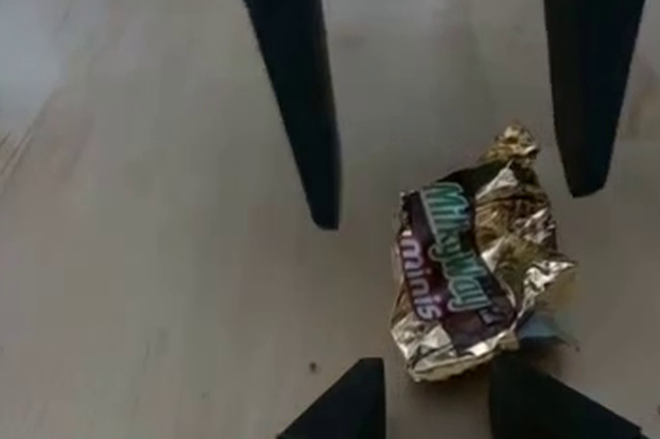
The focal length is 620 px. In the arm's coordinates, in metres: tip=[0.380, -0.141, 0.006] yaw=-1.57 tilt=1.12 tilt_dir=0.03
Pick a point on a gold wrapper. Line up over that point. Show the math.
Gold wrapper: pixel (485, 274)
Going straight down, the gripper lands at: (430, 386)
Offset right in the image ~ 0.011 m
Offset up in the image ~ 0.015 m
Image right, in the arm's axes = (cos(yaw), sin(yaw)) = (cos(-1.57), sin(-1.57)) = (0.001, -1.000)
Image up, in the arm's axes = (-sin(yaw), cos(yaw)) = (1.000, 0.001)
Move = offset right * image right + offset up * image up = 0.011 * (0.001, -1.000) + 0.015 * (1.000, 0.001) = (0.015, -0.011) m
Target = tip + move = (0.380, -0.141) + (0.015, -0.011) = (0.395, -0.152) m
Distance to move = sqrt(0.015**2 + (-0.011)**2) = 0.019 m
Lined up already (within 0.02 m)? 0.019 < 0.02, so yes
